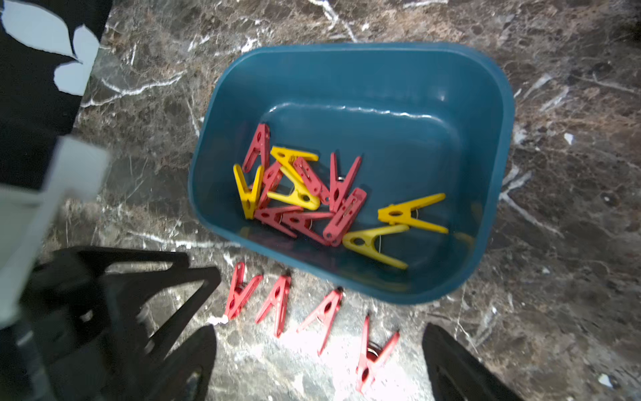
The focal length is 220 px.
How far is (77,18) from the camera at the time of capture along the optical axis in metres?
0.473

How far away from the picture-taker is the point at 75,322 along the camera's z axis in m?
0.110

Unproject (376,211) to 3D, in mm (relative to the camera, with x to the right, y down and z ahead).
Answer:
(56, 5, 213)

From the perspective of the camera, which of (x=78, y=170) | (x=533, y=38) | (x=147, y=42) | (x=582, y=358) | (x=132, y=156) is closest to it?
(x=78, y=170)

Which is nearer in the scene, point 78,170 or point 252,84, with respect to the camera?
point 78,170

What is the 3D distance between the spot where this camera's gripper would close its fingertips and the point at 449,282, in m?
0.085

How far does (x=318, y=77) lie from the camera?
214mm

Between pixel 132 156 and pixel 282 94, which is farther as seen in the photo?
pixel 132 156

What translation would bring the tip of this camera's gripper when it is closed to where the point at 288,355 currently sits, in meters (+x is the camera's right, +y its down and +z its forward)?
(-0.029, 0.090, 0.131)

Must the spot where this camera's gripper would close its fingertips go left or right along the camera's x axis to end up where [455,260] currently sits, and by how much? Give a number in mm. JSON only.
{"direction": "right", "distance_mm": 91}

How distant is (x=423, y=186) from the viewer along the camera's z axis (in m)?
0.202

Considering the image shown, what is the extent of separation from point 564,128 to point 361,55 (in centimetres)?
16.6

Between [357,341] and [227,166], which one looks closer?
[357,341]

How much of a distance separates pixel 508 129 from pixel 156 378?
19.3 centimetres

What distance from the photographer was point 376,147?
0.727ft

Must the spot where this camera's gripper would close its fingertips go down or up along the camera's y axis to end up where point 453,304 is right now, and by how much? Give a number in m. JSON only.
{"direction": "down", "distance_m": 0.024}

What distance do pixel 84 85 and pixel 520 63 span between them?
0.769 meters

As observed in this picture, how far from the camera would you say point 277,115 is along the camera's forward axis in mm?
269

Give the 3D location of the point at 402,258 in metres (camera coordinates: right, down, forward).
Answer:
(0.075, 0.043, 0.196)

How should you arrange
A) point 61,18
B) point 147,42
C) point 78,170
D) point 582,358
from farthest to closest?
point 61,18 > point 147,42 > point 582,358 > point 78,170

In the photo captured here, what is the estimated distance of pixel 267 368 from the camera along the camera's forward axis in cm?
23.2

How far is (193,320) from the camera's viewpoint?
274 mm

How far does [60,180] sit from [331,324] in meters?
0.206

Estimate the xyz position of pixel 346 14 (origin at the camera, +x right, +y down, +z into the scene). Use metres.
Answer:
(0.034, -0.207, 0.261)

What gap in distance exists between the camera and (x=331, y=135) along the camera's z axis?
24.1 cm

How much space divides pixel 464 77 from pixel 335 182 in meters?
0.122

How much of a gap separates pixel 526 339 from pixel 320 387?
0.172 metres
